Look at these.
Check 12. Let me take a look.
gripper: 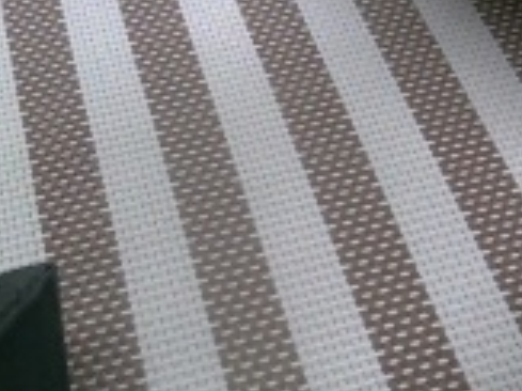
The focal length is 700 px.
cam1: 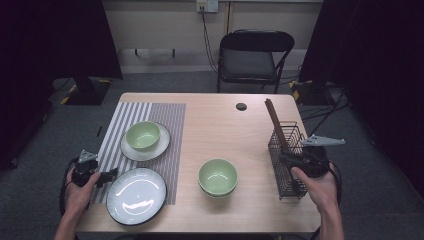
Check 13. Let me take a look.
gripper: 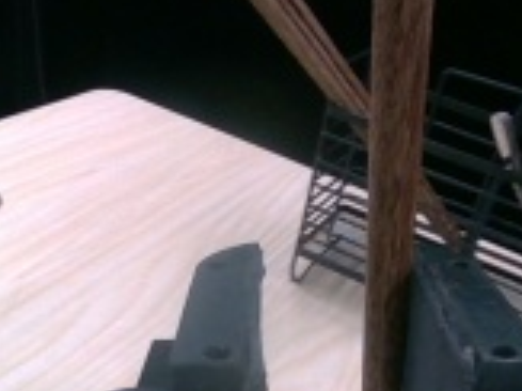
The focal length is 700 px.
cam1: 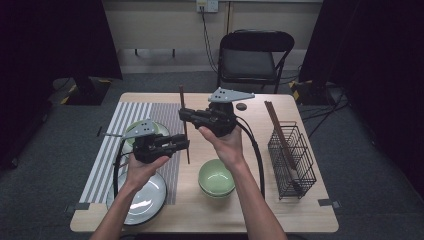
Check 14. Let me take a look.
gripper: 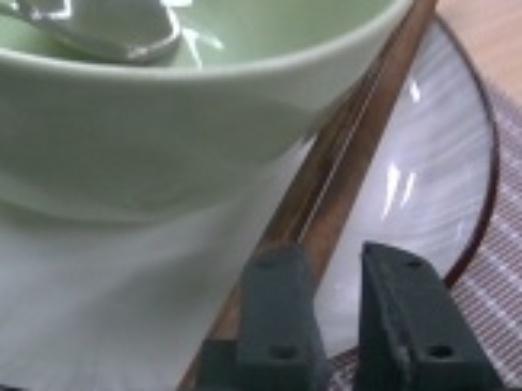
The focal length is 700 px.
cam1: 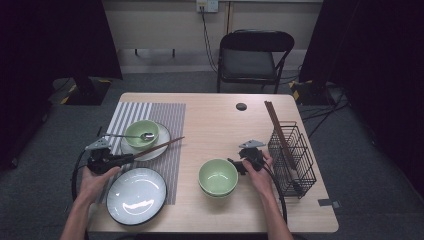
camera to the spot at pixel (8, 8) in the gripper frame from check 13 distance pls 152.2 centimeters.
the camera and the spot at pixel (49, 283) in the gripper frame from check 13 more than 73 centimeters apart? No
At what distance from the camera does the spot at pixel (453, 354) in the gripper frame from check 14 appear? It's 7.5 centimeters away.
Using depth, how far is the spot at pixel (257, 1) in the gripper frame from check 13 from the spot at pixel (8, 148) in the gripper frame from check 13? Roughly 28.5 centimeters in a straight line.
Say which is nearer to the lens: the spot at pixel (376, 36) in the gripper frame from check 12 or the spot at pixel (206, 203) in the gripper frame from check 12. The spot at pixel (206, 203) in the gripper frame from check 12 is closer to the camera.
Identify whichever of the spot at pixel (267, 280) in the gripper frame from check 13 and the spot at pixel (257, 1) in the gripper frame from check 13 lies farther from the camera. The more distant is the spot at pixel (267, 280) in the gripper frame from check 13.
